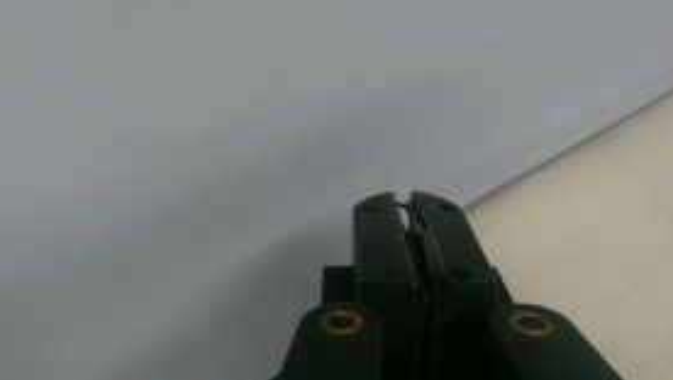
Prompt: Estimate the camera's range to the point at x=603, y=47. (in cm) Number only.
Response: 16.5

Prompt: does the point at x=588, y=283 exceed 8cm in distance from the camera
True or false?
Response: true

Prompt: Check whether the distance from the camera to the point at x=430, y=123 is below 8cm. True or false?
Response: false

Prompt: distance from the point at x=459, y=149 to the point at x=496, y=15, in cm? Number only.
Response: 4.8

Prompt: camera to the point at x=179, y=174 distance pls
(in cm) Number only.
Response: 13.4

Prompt: What distance is the point at x=496, y=15 from the camera at, in cm? Number only.
Response: 16.4

Prompt: How far would I have to move to get from the point at x=603, y=47 to the point at x=179, y=174 in a straight line, in cm? Number only.
Response: 13.4

